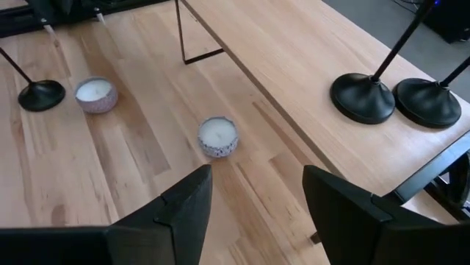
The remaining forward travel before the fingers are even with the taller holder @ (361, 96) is 14.9 cm.
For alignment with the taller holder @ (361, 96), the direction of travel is right.
